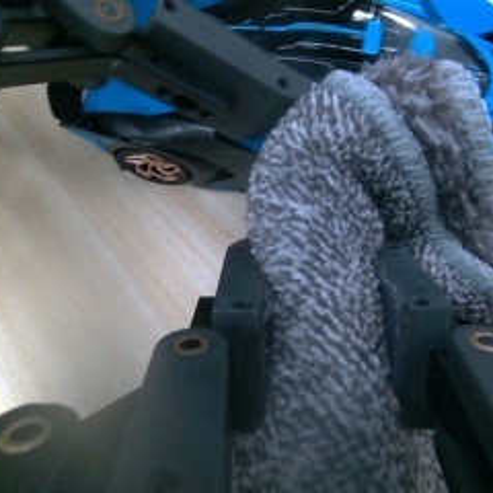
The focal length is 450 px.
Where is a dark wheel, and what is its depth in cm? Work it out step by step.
Location: (146, 163)
Edges: (113, 154), (190, 176)
Span in pixels = √((190 − 113)² + (176 − 154)²) = 80 px
Actual span ≈ 2.4 cm
Distance from the camera = focal length × actual span ÷ span in pixels = 450 × 2.4 ÷ 80 = 13.5 cm
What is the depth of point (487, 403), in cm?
5.3
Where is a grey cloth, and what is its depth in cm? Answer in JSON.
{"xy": [376, 169], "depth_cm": 7.3}
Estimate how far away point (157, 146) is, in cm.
12.4
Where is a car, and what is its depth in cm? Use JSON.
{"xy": [323, 35], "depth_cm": 11.5}
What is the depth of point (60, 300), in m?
0.135
